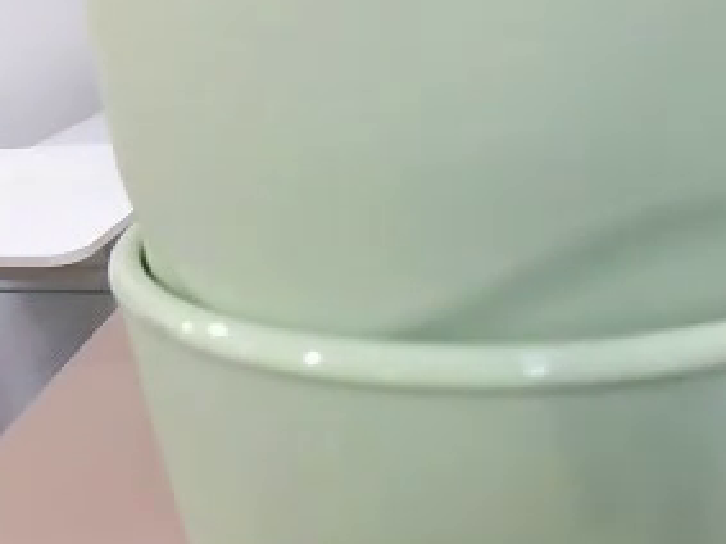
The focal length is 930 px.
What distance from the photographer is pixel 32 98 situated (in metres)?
2.39

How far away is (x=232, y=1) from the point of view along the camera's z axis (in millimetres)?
62

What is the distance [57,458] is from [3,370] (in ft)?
6.01

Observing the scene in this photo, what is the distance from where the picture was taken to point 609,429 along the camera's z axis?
0.06 m

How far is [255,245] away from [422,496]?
22mm

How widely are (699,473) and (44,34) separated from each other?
104.71 inches

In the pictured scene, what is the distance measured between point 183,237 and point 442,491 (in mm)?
29

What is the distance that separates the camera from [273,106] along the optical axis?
0.06 metres

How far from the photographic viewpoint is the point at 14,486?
607 millimetres

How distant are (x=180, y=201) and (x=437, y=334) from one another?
0.91 inches

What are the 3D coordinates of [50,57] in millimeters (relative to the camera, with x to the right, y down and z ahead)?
(-892, -603, 2491)

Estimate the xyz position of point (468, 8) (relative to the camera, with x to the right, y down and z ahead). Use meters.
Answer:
(0.006, -0.017, 0.057)

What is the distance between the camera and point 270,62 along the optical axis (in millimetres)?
63

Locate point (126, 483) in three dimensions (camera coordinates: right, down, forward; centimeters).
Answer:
(-16.3, 14.2, 61.0)

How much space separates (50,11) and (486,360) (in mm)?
2696

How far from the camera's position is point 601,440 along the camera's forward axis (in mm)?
64

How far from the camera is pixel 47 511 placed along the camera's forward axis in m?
0.58

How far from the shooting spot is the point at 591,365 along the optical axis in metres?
0.06
